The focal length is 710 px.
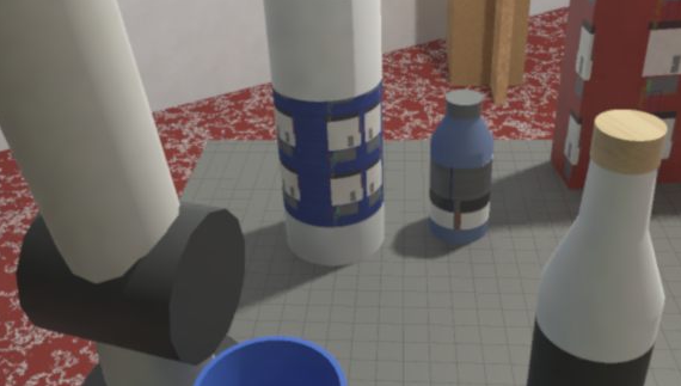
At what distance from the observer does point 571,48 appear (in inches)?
25.87

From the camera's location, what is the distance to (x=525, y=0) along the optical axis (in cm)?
273.3

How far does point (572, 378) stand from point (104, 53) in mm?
276

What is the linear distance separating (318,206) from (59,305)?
24.5 cm

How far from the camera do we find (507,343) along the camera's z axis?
1.734ft

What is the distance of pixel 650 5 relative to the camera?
599 millimetres

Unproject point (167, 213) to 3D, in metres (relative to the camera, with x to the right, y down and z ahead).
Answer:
(-0.090, 0.011, 0.371)

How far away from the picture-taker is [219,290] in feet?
1.34

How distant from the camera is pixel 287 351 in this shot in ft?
1.29

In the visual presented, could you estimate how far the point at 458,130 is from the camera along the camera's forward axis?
1.911ft

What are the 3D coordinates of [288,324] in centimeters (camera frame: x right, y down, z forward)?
(-4.0, 10.1, 55.5)

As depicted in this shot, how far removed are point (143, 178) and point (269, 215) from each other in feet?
1.11

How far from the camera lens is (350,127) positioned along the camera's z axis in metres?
0.55

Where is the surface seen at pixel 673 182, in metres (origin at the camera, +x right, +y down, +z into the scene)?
(0.322, -0.011, 0.697)

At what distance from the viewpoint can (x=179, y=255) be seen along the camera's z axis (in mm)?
362
